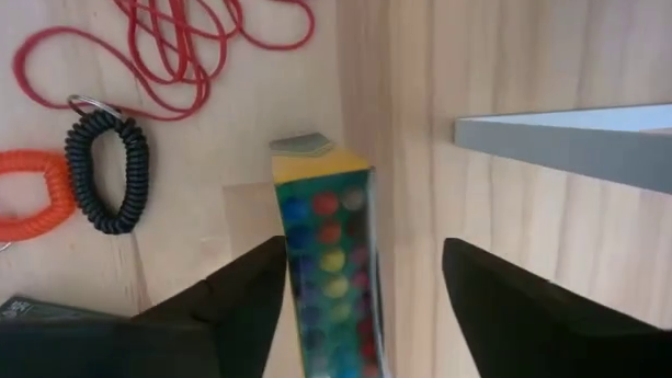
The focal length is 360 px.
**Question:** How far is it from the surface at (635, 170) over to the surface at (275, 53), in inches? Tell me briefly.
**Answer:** I'd say 5.9 inches.

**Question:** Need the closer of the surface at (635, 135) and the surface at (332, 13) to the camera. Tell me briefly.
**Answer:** The surface at (635, 135), it seems.

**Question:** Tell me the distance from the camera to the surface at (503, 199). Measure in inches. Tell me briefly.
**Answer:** The depth is 8.5 inches.

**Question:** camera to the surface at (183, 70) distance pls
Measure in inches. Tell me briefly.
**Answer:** Its depth is about 6.6 inches.

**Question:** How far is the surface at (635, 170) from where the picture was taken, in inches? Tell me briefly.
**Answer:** Roughly 3.8 inches from the viewpoint.

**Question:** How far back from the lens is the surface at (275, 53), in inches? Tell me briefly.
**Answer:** About 6.8 inches.

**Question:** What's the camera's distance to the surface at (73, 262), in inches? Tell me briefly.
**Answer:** Depth: 7.0 inches.

